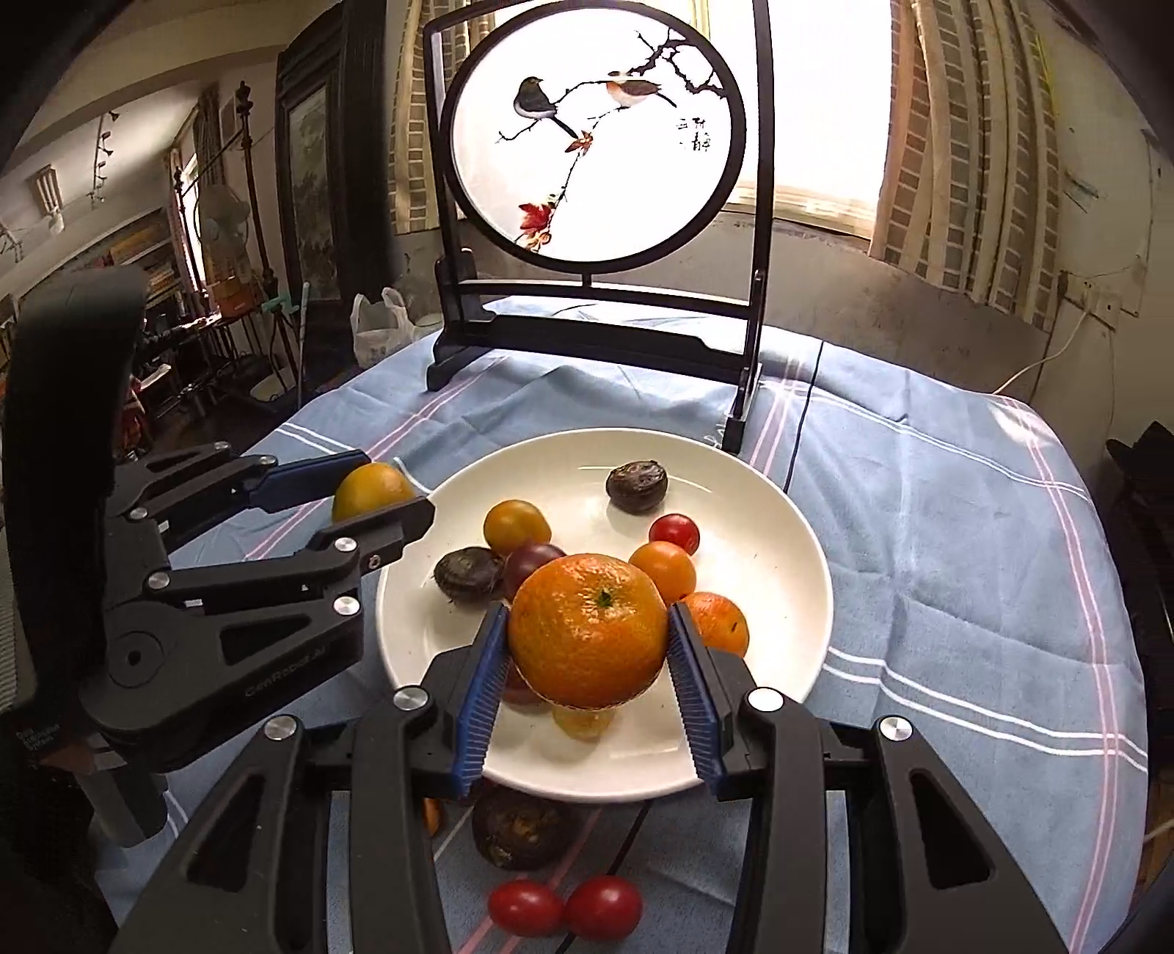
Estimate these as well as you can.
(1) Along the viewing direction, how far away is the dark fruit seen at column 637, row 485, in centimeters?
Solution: Along the camera's viewing axis, the dark fruit seen at column 637, row 485 is 29.7cm out.
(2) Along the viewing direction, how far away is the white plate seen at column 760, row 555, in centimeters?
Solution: Along the camera's viewing axis, the white plate seen at column 760, row 555 is 27.0cm out.
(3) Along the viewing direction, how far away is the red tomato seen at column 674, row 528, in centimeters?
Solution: Along the camera's viewing axis, the red tomato seen at column 674, row 528 is 26.3cm out.
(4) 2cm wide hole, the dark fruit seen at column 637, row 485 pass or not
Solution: nope
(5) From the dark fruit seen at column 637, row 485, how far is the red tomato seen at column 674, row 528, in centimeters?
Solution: A straight line from the dark fruit seen at column 637, row 485 to the red tomato seen at column 674, row 528 would be 4.6cm long.
